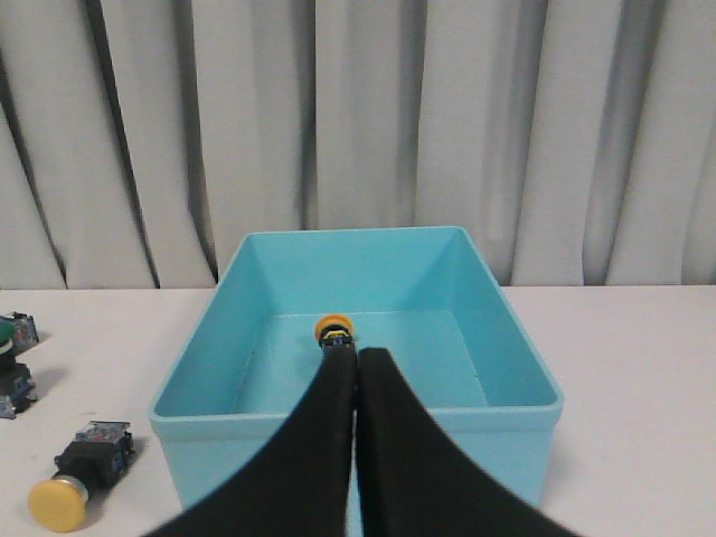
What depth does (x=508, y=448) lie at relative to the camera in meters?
0.324

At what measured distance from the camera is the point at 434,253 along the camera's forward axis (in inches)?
23.60

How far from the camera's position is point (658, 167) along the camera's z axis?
23.73 inches

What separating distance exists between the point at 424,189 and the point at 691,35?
297 millimetres

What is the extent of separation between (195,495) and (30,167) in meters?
0.479

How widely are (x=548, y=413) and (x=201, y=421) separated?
0.194 meters

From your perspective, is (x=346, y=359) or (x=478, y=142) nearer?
(x=346, y=359)

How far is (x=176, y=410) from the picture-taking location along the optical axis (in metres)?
0.354

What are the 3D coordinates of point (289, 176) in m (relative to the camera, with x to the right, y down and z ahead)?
(-0.074, -0.090, 0.625)

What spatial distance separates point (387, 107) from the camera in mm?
603

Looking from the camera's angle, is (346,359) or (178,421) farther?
(178,421)

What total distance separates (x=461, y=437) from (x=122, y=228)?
497mm

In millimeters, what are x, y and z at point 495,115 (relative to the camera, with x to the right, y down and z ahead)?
(153, -152, 603)

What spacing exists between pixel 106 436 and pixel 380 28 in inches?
17.62

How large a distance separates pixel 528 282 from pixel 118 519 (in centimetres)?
51.0

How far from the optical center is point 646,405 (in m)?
0.476

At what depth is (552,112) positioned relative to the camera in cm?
58.5

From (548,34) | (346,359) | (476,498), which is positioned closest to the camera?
(476,498)

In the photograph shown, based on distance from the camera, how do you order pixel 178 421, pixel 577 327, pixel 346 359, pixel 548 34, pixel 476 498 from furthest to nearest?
1. pixel 577 327
2. pixel 548 34
3. pixel 178 421
4. pixel 346 359
5. pixel 476 498

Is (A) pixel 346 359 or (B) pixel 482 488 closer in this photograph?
(B) pixel 482 488

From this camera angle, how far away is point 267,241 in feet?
1.935

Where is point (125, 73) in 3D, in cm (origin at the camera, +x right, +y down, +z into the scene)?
(-23.3, -18.6, 56.7)

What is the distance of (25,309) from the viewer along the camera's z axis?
0.661 m
